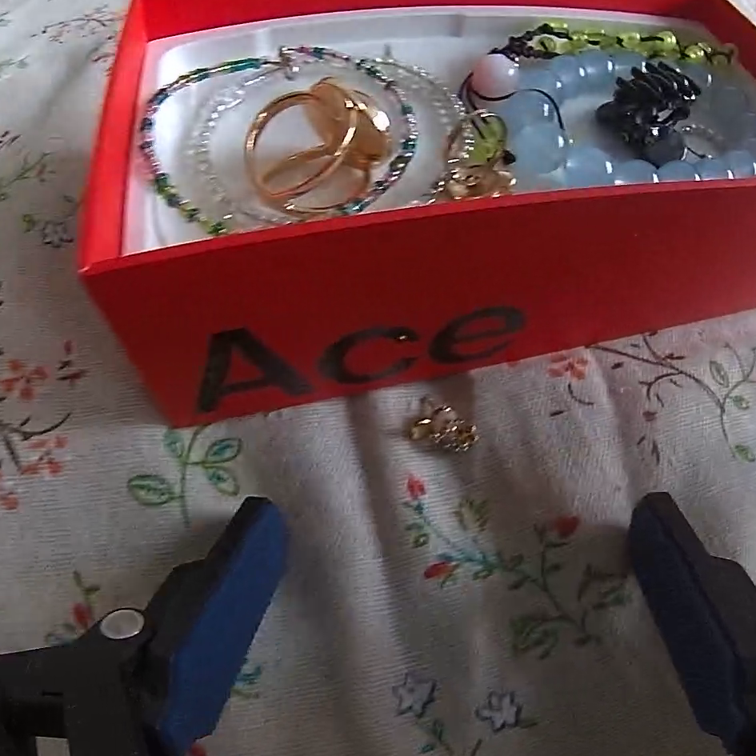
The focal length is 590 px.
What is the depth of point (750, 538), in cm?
12.3
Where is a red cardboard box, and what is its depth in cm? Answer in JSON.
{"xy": [462, 291], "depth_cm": 10.7}
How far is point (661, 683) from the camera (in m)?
0.101
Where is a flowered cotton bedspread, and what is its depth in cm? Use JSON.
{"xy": [22, 443], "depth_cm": 10.3}
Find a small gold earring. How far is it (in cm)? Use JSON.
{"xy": [443, 429], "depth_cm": 13.0}
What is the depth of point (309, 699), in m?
0.095
